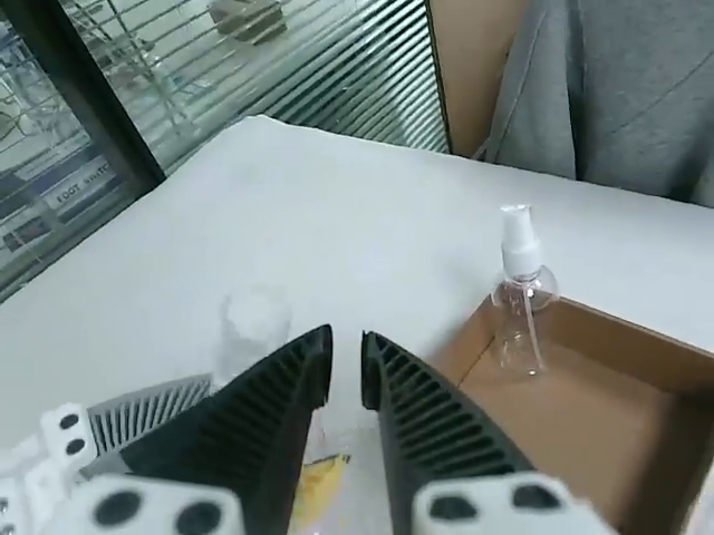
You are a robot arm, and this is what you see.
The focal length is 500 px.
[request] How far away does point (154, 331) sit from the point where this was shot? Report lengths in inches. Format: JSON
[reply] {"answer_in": 19.9}
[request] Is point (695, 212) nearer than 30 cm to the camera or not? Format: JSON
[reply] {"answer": false}
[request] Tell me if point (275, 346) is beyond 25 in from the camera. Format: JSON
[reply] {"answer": false}
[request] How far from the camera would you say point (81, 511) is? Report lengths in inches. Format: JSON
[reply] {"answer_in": 2.8}
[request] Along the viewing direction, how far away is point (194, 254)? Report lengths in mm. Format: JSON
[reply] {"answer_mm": 584}
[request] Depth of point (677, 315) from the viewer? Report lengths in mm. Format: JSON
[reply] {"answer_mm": 395}
